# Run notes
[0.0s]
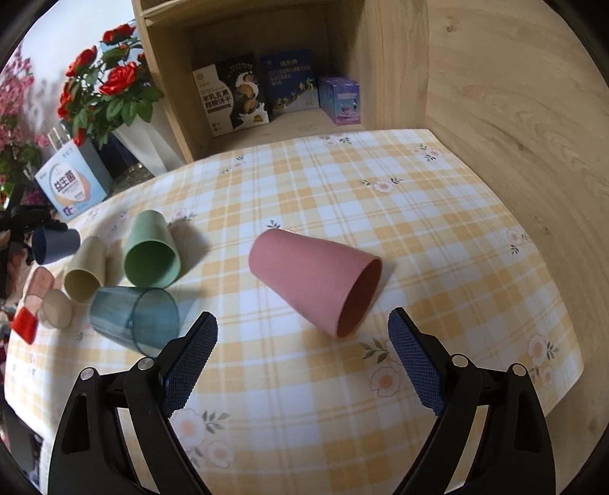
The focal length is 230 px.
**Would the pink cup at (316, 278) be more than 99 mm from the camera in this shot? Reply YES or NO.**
YES

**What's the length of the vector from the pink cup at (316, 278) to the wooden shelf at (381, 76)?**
About 441 mm

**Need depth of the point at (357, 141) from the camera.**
About 413 mm

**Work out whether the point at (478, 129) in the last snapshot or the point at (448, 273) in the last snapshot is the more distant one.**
The point at (478, 129) in the last snapshot

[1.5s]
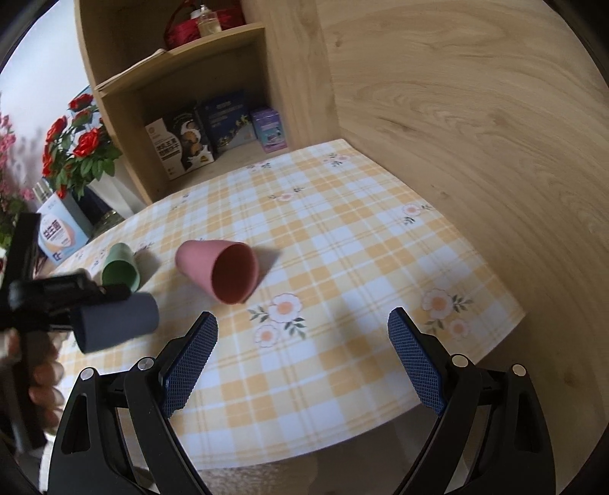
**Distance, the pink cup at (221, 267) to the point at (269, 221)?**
About 117 mm

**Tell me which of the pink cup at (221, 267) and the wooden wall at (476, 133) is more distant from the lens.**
The pink cup

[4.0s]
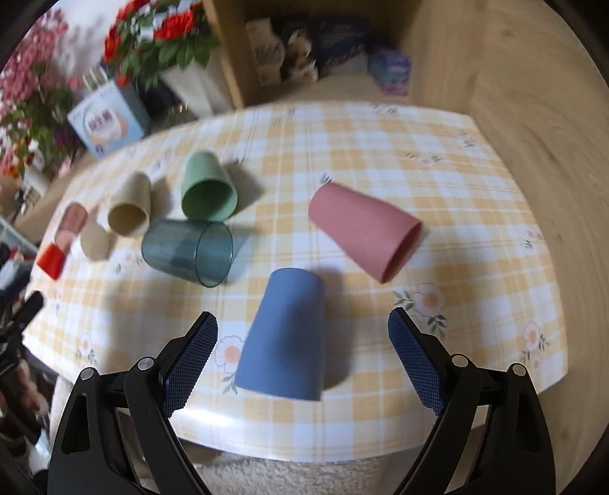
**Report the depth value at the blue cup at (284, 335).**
About 159 mm

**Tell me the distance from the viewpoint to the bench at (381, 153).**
About 329 mm

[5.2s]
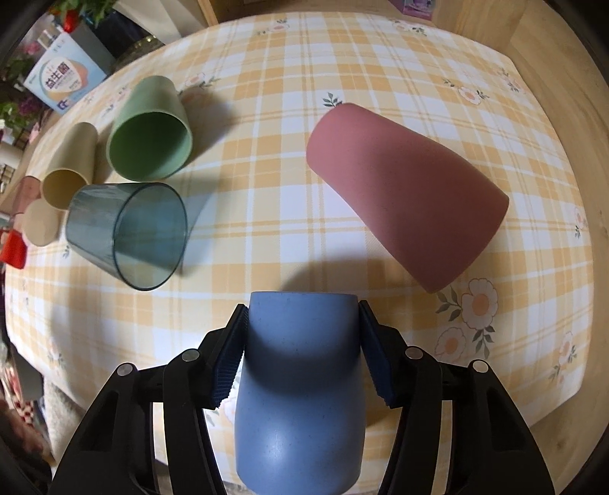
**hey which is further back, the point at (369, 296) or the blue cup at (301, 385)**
The point at (369, 296)

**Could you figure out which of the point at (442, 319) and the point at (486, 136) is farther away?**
The point at (486, 136)

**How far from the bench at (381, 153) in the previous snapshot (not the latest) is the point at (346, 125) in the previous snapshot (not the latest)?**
About 96 mm

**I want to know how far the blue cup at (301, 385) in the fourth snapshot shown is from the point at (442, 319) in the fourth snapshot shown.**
About 109 mm

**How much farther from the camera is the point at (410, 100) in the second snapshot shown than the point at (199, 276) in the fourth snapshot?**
110 mm

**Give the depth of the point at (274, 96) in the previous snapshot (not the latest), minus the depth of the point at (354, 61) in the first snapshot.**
101 mm

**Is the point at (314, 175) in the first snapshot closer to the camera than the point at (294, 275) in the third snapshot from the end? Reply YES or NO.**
NO

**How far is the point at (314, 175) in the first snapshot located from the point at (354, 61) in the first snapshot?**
About 351 mm

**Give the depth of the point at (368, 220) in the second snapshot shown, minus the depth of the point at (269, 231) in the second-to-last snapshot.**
51 mm

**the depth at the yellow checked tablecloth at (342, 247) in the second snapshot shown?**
About 302 mm

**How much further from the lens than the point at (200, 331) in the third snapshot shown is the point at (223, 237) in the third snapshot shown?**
About 159 mm

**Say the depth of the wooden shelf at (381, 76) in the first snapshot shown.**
About 352 mm

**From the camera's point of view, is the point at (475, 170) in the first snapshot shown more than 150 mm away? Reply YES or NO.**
YES

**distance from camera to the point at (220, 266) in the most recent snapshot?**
About 155 mm

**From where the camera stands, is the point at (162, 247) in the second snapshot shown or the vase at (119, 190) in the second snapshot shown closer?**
The point at (162, 247) in the second snapshot shown

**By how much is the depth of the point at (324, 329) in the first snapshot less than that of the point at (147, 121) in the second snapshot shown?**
401 mm

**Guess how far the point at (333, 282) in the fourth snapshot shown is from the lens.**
About 146 mm

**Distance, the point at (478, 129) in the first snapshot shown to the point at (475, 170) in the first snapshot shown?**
About 77 mm

